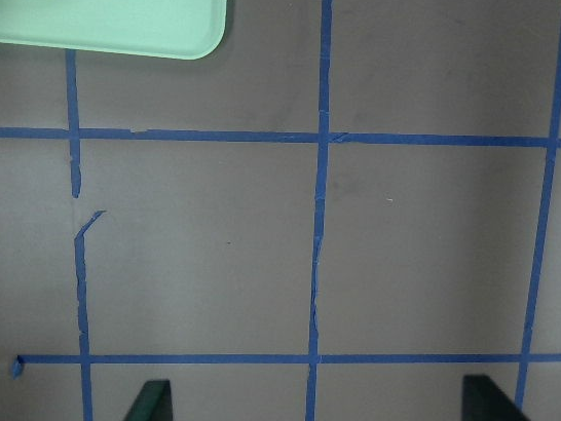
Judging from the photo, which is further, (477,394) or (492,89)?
(492,89)

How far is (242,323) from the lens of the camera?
50.6cm

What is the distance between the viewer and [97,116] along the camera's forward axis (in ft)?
1.52

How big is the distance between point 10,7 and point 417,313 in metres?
0.51

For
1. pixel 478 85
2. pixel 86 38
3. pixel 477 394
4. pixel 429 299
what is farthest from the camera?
pixel 429 299

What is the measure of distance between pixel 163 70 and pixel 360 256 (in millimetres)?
271

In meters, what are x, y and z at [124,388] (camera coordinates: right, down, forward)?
(-0.168, 0.192, 0.509)

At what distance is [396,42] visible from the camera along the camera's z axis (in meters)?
0.47

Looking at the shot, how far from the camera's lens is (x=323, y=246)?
0.50 m

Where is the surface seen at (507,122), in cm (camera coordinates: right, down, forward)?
(23.1, -8.9, 48.7)

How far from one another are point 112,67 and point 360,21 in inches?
9.54

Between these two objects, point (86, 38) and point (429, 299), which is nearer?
point (86, 38)

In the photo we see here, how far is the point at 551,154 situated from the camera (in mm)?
495

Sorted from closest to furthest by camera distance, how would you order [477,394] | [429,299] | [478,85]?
[477,394], [478,85], [429,299]

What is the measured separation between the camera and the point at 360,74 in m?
0.47

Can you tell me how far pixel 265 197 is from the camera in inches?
19.13

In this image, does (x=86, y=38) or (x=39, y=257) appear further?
(x=39, y=257)

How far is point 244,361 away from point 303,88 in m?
0.29

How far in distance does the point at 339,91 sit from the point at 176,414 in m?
0.38

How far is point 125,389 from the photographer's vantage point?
509 millimetres

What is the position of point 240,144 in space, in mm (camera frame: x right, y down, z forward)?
(-39, -66, 476)

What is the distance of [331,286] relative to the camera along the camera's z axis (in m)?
0.51

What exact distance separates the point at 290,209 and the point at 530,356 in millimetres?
319
